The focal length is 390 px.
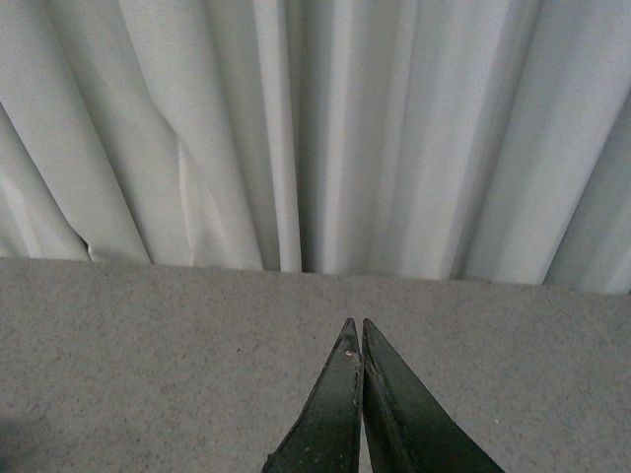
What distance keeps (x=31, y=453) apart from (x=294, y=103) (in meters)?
0.40

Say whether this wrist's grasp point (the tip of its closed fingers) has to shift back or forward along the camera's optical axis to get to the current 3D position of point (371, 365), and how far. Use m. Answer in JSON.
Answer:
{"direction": "back", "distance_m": 0.018}

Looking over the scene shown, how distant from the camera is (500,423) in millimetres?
354

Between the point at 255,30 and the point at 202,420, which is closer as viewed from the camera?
the point at 202,420

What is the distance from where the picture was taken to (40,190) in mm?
477

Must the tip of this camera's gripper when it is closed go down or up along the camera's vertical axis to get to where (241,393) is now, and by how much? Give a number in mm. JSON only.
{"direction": "down", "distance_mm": 124}

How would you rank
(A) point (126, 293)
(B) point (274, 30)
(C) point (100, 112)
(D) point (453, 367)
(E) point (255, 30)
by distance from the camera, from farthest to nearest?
1. (A) point (126, 293)
2. (C) point (100, 112)
3. (D) point (453, 367)
4. (E) point (255, 30)
5. (B) point (274, 30)

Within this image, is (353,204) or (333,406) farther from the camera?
(353,204)

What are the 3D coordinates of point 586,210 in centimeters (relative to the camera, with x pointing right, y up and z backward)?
(35.8, 4.1, -51.5)

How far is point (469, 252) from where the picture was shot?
557 millimetres

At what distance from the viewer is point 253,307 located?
18.58 inches

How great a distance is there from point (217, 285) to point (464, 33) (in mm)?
394

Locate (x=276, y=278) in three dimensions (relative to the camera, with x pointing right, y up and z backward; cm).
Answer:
(-5.2, -4.9, -51.9)

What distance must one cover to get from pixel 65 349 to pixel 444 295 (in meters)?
0.44

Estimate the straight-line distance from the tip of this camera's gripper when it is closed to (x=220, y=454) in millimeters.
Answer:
288

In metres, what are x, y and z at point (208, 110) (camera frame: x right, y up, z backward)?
(-0.110, 0.133, -0.400)

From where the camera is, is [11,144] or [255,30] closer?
[255,30]

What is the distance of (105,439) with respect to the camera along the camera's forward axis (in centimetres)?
33.4

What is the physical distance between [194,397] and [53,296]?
25.0cm

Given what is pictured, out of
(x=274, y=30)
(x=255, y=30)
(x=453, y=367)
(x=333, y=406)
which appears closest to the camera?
(x=333, y=406)

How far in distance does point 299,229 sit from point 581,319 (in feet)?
1.20

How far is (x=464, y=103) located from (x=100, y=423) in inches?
18.30

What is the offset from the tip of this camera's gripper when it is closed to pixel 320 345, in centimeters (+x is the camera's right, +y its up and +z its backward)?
(-0.3, -9.1, -32.5)

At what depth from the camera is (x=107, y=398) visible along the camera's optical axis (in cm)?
36.7

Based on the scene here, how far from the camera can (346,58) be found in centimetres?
37.7

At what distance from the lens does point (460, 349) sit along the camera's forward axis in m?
0.42

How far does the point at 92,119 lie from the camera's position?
43.5 cm
